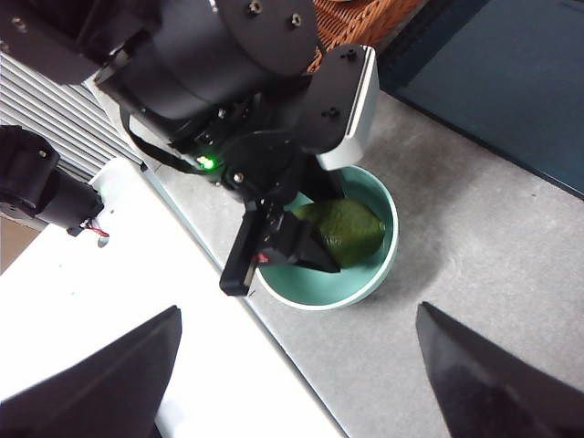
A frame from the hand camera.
I need to know which of pixel x=104, y=406 and pixel x=545, y=199 is farther from the camera.
Pixel x=545, y=199 sits farther back.
I need to know which of pixel x=445, y=138 and pixel x=178, y=214 is farther from the camera.
Pixel x=178, y=214 sits farther back.
I need to know which of pixel x=405, y=21 and pixel x=443, y=343 is farther from the camera.
Pixel x=405, y=21 sits farther back.
What's the distance from my viewpoint to pixel x=517, y=99?
Its depth is about 13.5 in.
Kindly provide the distance between pixel x=405, y=21 and pixel x=445, y=138.
Estimated: 5.9 in.
Length of the straight line joining pixel x=104, y=406 and pixel x=443, y=343?
I get 3.0 in.
